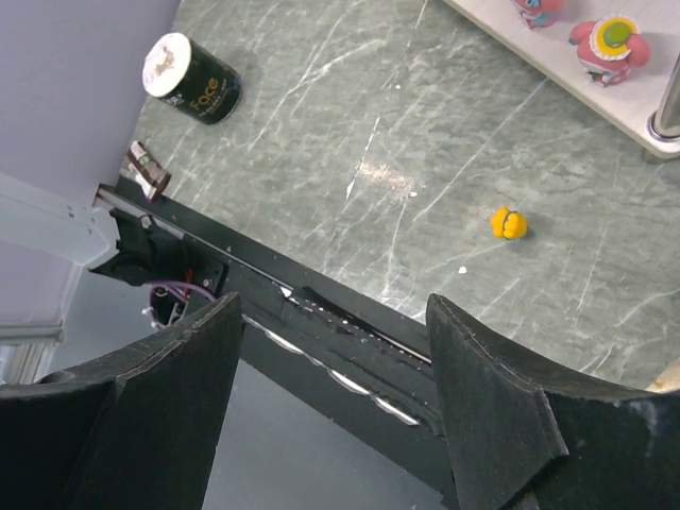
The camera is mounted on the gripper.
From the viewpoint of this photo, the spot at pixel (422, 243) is 48 centimeters away.
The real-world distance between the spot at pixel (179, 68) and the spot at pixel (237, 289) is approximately 32 centimeters.
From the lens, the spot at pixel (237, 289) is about 61 centimeters away.
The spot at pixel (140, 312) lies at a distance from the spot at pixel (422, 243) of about 50 centimeters.
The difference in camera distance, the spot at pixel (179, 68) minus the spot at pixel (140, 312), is -13 centimeters.
